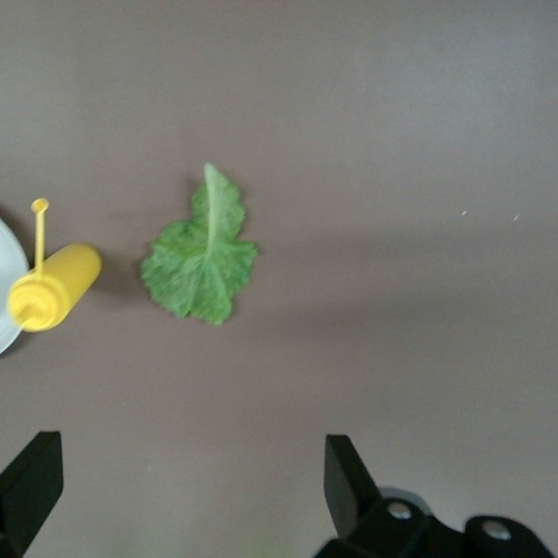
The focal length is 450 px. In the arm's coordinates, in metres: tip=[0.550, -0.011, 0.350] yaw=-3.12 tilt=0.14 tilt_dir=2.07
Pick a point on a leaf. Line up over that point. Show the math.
Leaf: at (197, 266)
Going straight down, the gripper lands at: (194, 266)
Offset right in the image: about 0.002 m
Offset up in the image: about -0.001 m
Image right, in the arm's axes = (cos(yaw), sin(yaw)) = (cos(-3.12), sin(-3.12)) = (-1.000, -0.022)
Image up, in the arm's axes = (-sin(yaw), cos(yaw)) = (0.022, -1.000)
Move = offset right * image right + offset up * image up = 0.002 * (-1.000, -0.022) + (-0.001) * (0.022, -1.000) = (-0.002, 0.001) m
Goal = tip + move = (0.550, -0.011) + (-0.002, 0.001) = (0.548, -0.010) m
Length of the move = sqrt((-0.002)^2 + 0.001^2) = 0.002 m
Lined up before the move (within 0.02 m)? 0.002 < 0.02, so yes
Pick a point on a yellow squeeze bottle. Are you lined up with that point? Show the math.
Yellow squeeze bottle: at (42, 297)
Going straight down, the gripper lands at: (194, 266)
Offset right in the image: about -0.117 m
Offset up in the image: about 0.005 m (as if seen from straight overhead; perspective puts the point's pixel below the landing spot)
Image right, in the arm's axes = (cos(yaw), sin(yaw)) = (cos(-3.12), sin(-3.12)) = (-1.000, -0.022)
Image up, in the arm's axes = (-sin(yaw), cos(yaw)) = (0.022, -1.000)
Move = offset right * image right + offset up * image up = -0.117 * (-1.000, -0.022) + 0.005 * (0.022, -1.000) = (0.117, -0.002) m
Goal = tip + move = (0.550, -0.011) + (0.117, -0.002) = (0.667, -0.013) m
Length of the move = sqrt(0.117^2 + (-0.002)^2) = 0.117 m
Lined up (within 0.02 m)? 0.117 >= 0.02, so no
